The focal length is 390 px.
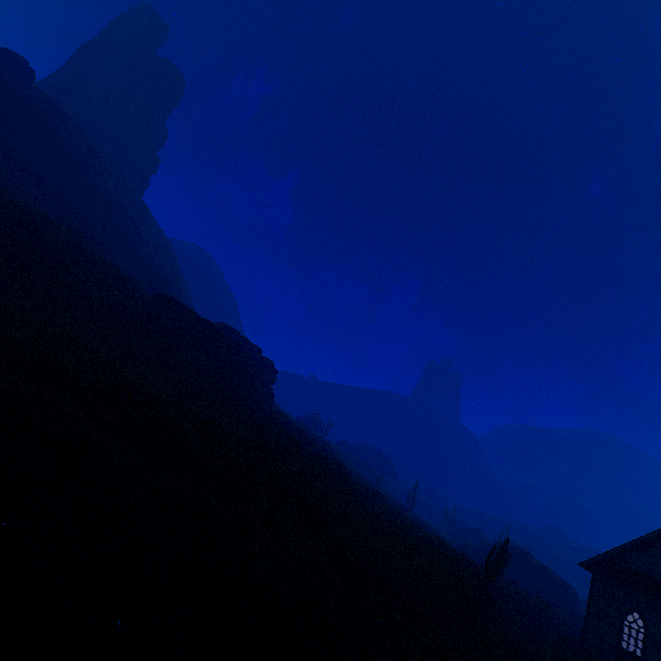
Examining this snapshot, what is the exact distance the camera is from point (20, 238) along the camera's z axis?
924 inches

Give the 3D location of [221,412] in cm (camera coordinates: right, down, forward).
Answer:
(-735, 569, 2611)

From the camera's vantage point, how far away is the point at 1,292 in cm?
1947

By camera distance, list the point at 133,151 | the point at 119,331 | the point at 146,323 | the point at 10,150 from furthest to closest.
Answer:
the point at 133,151
the point at 10,150
the point at 146,323
the point at 119,331

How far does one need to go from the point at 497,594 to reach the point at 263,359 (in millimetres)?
30855

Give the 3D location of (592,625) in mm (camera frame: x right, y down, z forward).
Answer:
(13825, 15618, 19795)

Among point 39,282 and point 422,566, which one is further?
point 39,282

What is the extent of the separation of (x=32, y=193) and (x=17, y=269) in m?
20.0

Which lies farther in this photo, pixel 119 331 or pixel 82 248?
pixel 82 248

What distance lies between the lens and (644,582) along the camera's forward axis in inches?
758

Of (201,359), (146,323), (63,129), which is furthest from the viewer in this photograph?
(63,129)

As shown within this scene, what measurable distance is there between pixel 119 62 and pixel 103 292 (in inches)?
2168

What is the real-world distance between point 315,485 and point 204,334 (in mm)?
19146

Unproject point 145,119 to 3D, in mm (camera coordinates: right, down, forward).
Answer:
(-29669, -33475, 64012)

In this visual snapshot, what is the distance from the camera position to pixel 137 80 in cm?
6541

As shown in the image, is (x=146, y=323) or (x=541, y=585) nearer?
(x=146, y=323)

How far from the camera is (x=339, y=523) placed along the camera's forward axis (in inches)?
678

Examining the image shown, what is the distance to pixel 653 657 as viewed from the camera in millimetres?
17869

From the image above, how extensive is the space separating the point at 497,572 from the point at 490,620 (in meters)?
3.07

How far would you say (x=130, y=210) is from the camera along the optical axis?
5458 cm

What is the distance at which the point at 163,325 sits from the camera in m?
31.3

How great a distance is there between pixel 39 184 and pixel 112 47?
1490 inches

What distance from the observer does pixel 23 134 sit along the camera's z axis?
40598mm
